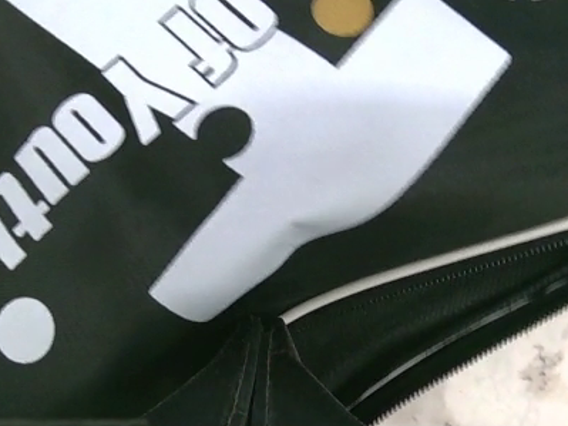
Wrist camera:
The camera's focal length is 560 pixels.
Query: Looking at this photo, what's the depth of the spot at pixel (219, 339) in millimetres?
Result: It's 156 mm away.
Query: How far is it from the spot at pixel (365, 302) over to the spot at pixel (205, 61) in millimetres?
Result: Around 83 mm, point to point.
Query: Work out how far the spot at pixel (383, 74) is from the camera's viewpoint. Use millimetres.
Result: Depth: 162 mm.
